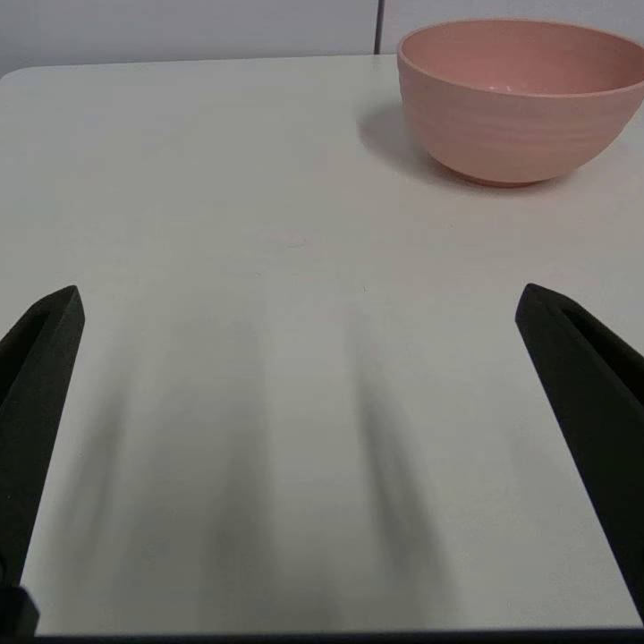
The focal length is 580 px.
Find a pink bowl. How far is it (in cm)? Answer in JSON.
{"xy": [524, 97], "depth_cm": 29.5}
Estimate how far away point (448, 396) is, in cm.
23.7
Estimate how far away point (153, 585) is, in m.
0.183
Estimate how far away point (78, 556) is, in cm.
19.1
